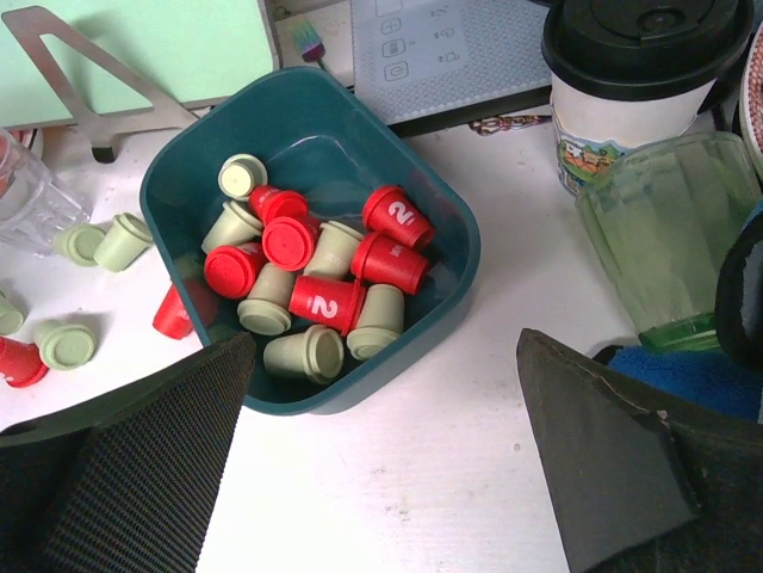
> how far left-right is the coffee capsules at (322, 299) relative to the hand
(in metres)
left: 0.032
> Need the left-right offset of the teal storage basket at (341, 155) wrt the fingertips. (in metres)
left: 0.030
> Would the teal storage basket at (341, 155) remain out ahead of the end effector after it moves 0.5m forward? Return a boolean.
False
